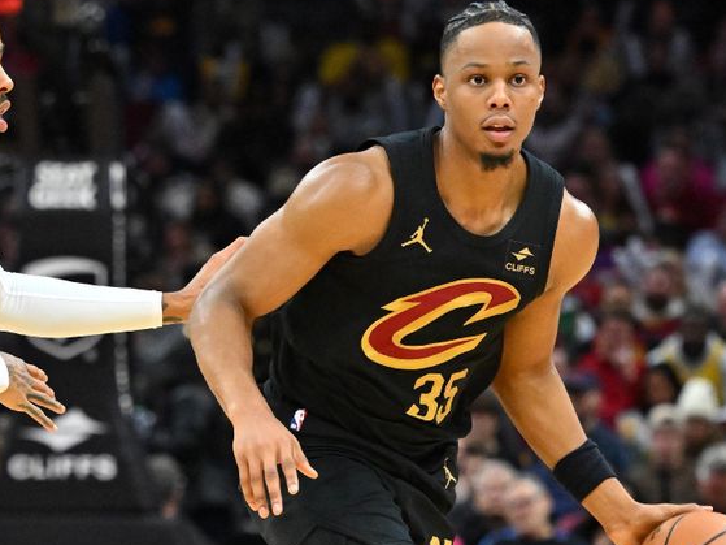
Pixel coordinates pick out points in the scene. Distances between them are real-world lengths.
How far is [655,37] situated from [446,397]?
19.6 m

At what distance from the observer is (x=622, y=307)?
2275cm

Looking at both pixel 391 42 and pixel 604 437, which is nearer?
pixel 604 437

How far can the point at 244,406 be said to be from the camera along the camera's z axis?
875 cm

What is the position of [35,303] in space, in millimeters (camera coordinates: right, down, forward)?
(-866, 83, 9707)

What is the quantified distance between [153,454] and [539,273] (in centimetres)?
1123

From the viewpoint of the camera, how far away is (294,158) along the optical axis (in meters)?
28.1

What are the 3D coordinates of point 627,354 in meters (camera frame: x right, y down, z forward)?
(1.60, 0.49, 22.21)

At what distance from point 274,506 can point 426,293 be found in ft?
4.65

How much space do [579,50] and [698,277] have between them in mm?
5396

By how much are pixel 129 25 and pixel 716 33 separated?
5300mm

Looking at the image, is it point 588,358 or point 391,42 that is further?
point 391,42

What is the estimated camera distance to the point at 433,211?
9566 mm

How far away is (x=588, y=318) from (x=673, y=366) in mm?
1837

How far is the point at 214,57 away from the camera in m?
31.2

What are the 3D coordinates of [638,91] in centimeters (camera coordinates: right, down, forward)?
(212, -139, 2831)

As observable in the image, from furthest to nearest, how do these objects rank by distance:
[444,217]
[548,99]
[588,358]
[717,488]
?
[548,99] > [588,358] > [717,488] > [444,217]

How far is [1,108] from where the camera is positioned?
343 inches

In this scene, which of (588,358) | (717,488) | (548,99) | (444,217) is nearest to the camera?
(444,217)

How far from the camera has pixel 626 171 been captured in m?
26.7

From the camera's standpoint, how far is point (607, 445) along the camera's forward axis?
19946 mm

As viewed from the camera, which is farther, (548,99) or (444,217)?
(548,99)

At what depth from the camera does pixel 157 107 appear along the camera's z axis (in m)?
30.3
